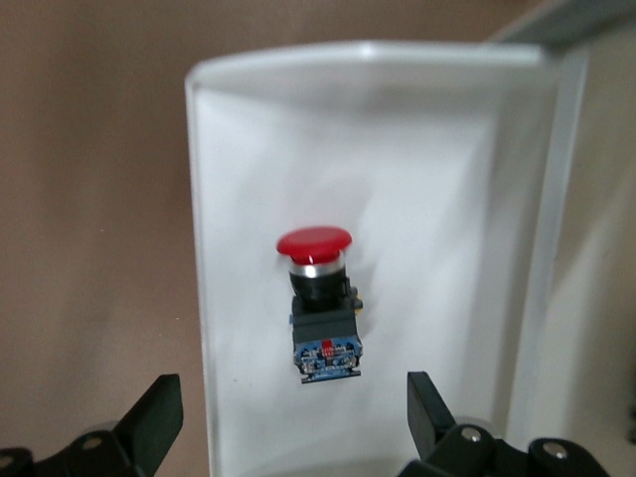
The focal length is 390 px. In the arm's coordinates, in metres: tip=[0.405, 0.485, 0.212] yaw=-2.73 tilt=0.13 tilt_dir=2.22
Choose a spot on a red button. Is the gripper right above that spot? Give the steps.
Red button: pixel (318, 298)
Where the gripper would land: (298, 292)
Error right in the picture ≈ 0.014 m
Error up in the picture ≈ -0.004 m
Picture right, in the arm's axes = (cos(yaw), sin(yaw)) = (cos(-2.73), sin(-2.73)) = (-0.916, -0.400)
Picture up, in the arm's axes = (-sin(yaw), cos(yaw)) = (0.400, -0.916)
Move = error right × picture right + error up × picture up = 0.014 × (-0.916, -0.400) + (-0.004) × (0.400, -0.916) = (-0.014, -0.002) m
Target = tip + move = (0.405, 0.485) + (-0.014, -0.002) = (0.391, 0.483) m
Length of the move = √((-0.014)² + (-0.002)²) = 0.014 m
Lined up (within 0.02 m)? 0.014 < 0.02, so yes
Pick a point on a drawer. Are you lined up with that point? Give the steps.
Drawer: pixel (238, 199)
Where the gripper would land: (298, 292)
Error right in the picture ≈ -0.040 m
Error up in the picture ≈ 0.060 m
Picture right, in the arm's axes = (cos(yaw), sin(yaw)) = (cos(-2.73), sin(-2.73)) = (-0.916, -0.400)
Picture up, in the arm's axes = (-sin(yaw), cos(yaw)) = (0.400, -0.916)
Move = error right × picture right + error up × picture up = -0.040 × (-0.916, -0.400) + 0.060 × (0.400, -0.916) = (0.061, -0.039) m
Target = tip + move = (0.405, 0.485) + (0.061, -0.039) = (0.466, 0.446) m
Length of the move = √(0.061² + (-0.039)²) = 0.072 m
Lined up (within 0.02 m)? 0.072 ≥ 0.02, so no
